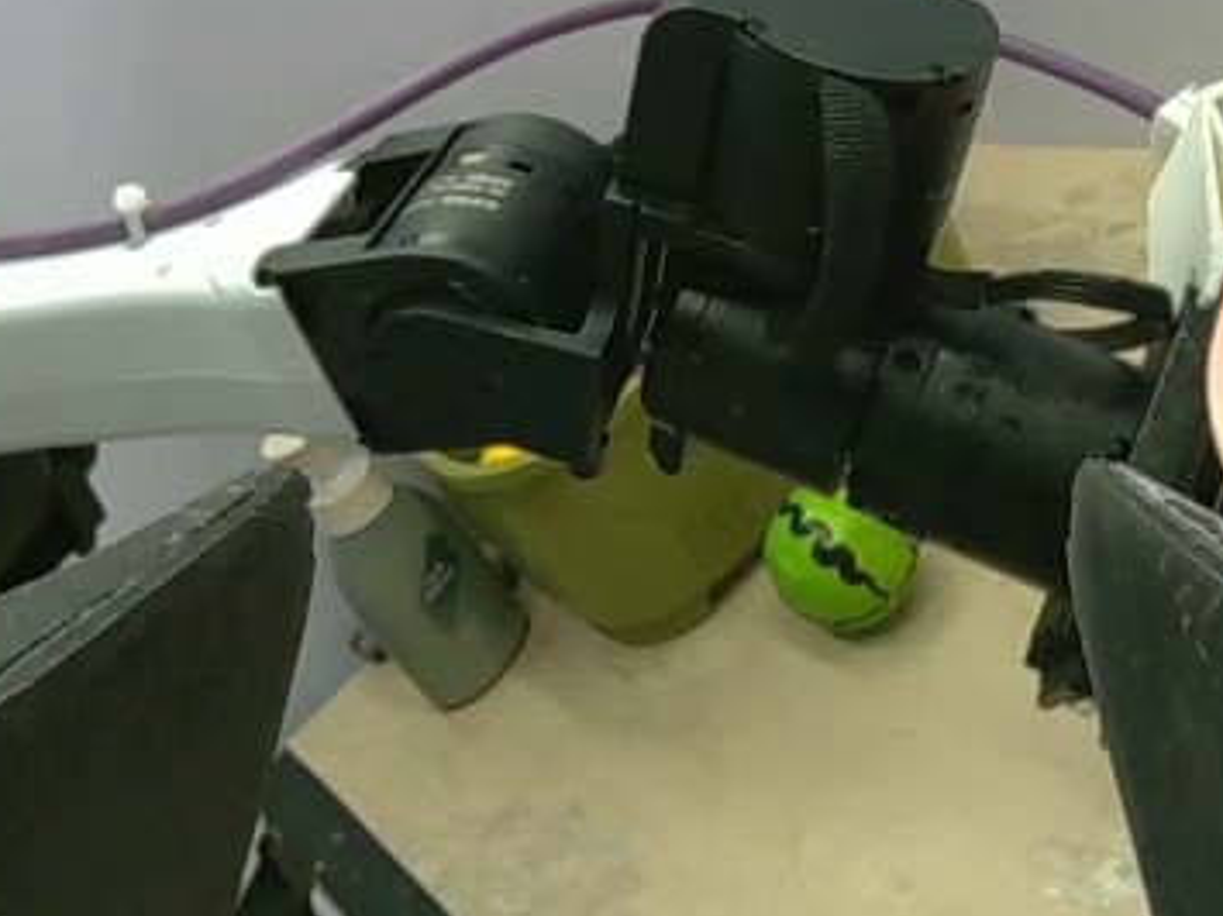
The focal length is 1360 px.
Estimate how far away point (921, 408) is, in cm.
29.6
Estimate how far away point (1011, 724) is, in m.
0.643
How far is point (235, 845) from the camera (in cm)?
12.5
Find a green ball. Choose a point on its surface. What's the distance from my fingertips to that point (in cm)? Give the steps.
Where the fingertips would meet: pixel (683, 494), depth ≈ 14.9 cm
Green ball: pixel (842, 566), depth ≈ 69.7 cm
Forward = object depth − fingertip depth = 69.7 − 14.9 = 54.8 cm
Right of the fingertips ≈ 7.7 cm
Down from the fingertips ≈ 10.3 cm
Distance = √(forward² + right² + down²) = √(54.8² + 7.7² + 10.3²) = 56.3 cm
